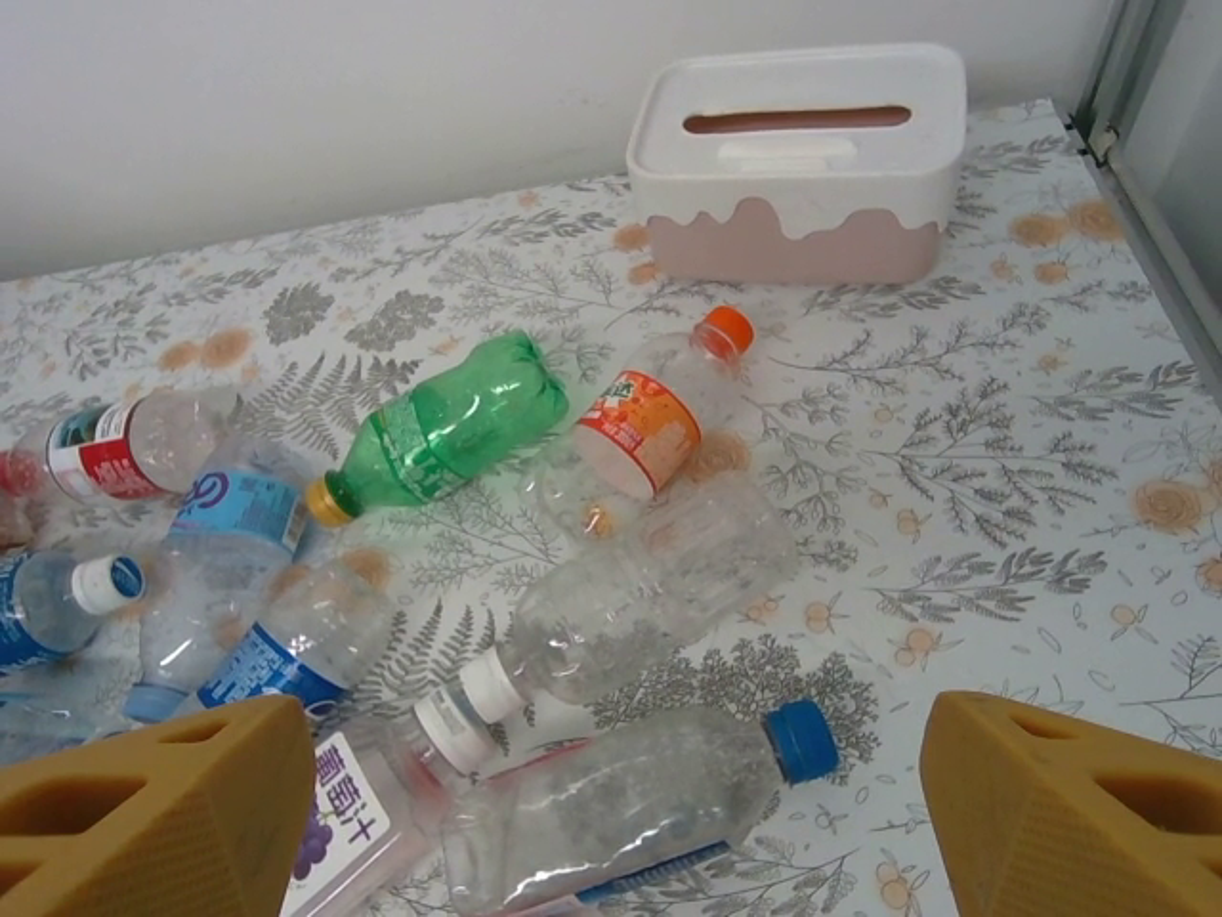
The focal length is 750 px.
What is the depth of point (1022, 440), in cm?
39.4
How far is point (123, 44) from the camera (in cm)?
55.1
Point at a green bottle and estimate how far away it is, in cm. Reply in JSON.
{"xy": [489, 405], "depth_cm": 41.2}
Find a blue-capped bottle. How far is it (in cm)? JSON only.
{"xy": [673, 788], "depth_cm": 29.0}
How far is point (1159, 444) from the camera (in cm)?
37.7
